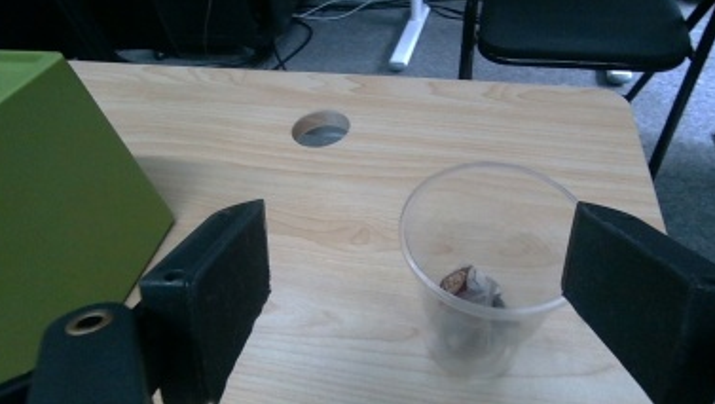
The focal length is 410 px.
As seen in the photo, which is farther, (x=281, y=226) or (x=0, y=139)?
(x=281, y=226)

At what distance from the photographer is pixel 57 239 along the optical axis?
21.2 centimetres

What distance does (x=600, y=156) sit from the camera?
11.64 inches

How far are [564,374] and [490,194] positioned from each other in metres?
0.10

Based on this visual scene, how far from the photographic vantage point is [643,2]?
2.591 feet

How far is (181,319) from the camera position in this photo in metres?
0.07

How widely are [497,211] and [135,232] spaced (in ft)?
0.71

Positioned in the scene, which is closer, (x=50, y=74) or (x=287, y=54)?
(x=50, y=74)

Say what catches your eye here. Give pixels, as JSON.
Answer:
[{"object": "clear cup", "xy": [486, 266]}]

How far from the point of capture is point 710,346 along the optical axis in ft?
0.20

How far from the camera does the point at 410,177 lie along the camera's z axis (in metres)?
0.30

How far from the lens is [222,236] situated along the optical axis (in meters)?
0.08

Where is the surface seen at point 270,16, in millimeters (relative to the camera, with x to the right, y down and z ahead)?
(-322, -689, 1549)

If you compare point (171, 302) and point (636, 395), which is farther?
point (636, 395)

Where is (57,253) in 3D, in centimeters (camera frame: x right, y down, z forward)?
(-15.1, 2.6, 21.2)

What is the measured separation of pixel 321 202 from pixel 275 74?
18.9cm

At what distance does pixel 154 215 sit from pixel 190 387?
9.28 inches

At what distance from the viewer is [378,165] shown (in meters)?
0.32
